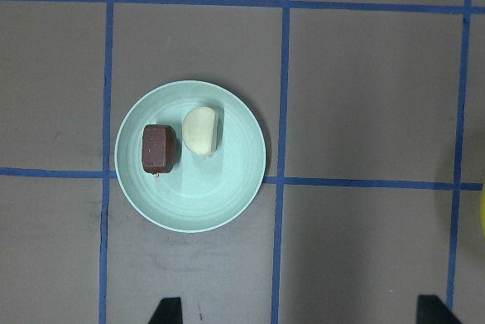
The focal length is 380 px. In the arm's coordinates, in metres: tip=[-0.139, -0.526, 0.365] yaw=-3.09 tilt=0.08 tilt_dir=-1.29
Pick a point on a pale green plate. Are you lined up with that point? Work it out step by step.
Pale green plate: at (207, 191)
Where the gripper would land: (281, 203)
Error right in the picture ≈ -0.102 m
Error up in the picture ≈ 0.017 m
Picture right, in the arm's axes = (cos(yaw), sin(yaw)) = (cos(-3.09), sin(-3.09)) = (-0.999, -0.052)
Picture up, in the arm's axes = (-sin(yaw), cos(yaw)) = (0.052, -0.999)
Move = error right × picture right + error up × picture up = -0.102 × (-0.999, -0.052) + 0.017 × (0.052, -0.999) = (0.103, -0.012) m
Target = tip + move = (-0.139, -0.526) + (0.103, -0.012) = (-0.036, -0.538) m
Distance to move = √(0.103² + (-0.012)²) = 0.104 m
Lined up (within 0.02 m)? 0.104 ≥ 0.02, so no
